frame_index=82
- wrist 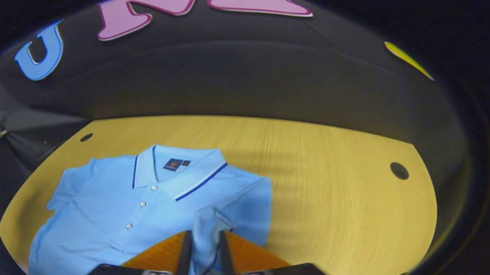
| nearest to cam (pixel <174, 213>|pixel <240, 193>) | pixel <174, 213> |
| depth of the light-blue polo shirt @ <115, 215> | 0.17 m |
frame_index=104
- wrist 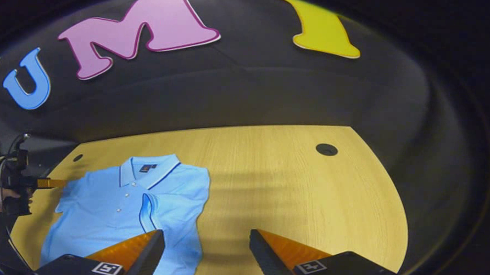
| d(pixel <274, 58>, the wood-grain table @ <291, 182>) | 0.33 m |
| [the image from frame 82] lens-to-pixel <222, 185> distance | 0.23 m |
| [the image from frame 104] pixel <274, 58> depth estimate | 0.35 m |
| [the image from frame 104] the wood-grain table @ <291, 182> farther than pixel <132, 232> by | 0.13 m |
